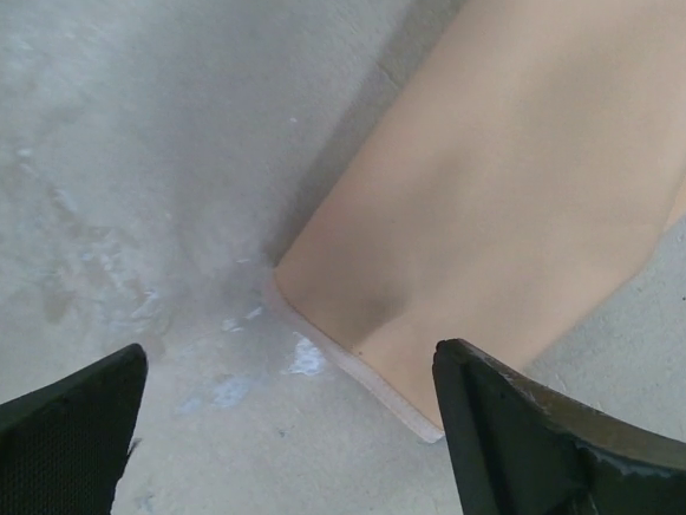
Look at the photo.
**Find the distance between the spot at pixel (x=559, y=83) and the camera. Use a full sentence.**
The z-distance from the camera to the spot at pixel (x=559, y=83) is 13.9 centimetres.

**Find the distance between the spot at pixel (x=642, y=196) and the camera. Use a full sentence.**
The z-distance from the camera to the spot at pixel (x=642, y=196) is 15.7 centimetres.

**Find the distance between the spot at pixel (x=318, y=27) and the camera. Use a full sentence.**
The z-distance from the camera to the spot at pixel (x=318, y=27) is 15.3 centimetres.

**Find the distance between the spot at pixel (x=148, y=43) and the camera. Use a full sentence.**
The z-distance from the camera to the spot at pixel (x=148, y=43) is 15.0 centimetres.

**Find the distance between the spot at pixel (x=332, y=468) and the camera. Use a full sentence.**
The z-distance from the camera to the spot at pixel (x=332, y=468) is 22.2 centimetres.

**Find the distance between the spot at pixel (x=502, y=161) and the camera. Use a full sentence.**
The z-distance from the camera to the spot at pixel (x=502, y=161) is 14.9 centimetres.

